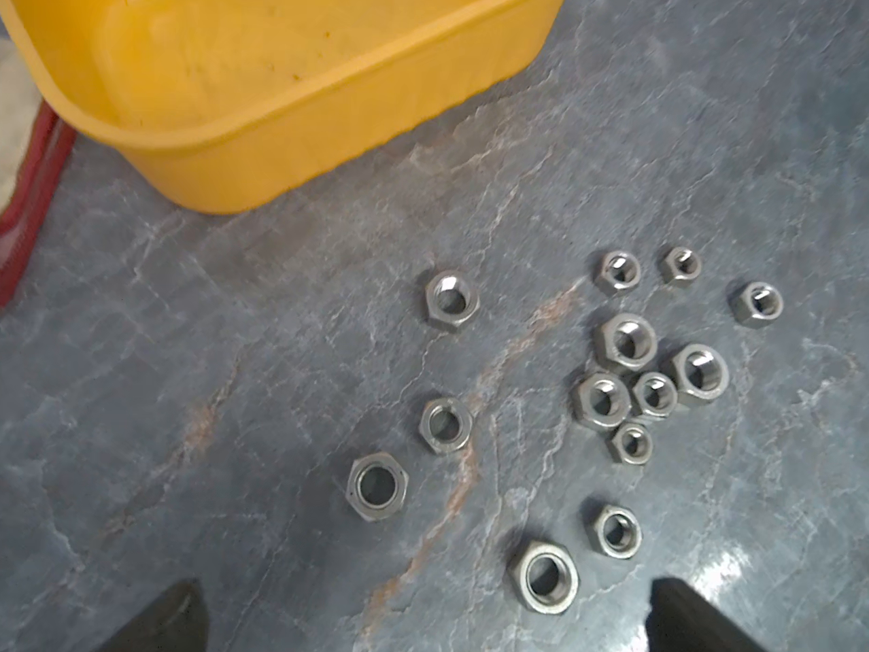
the yellow storage box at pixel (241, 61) depth (from camera): 241 millimeters
forward gap from the fingertips along the gripper's pointing direction to the nut at pixel (544, 576): 65 millimeters
end effector aim correction toward the yellow storage box: 95 millimeters left; 103 millimeters up
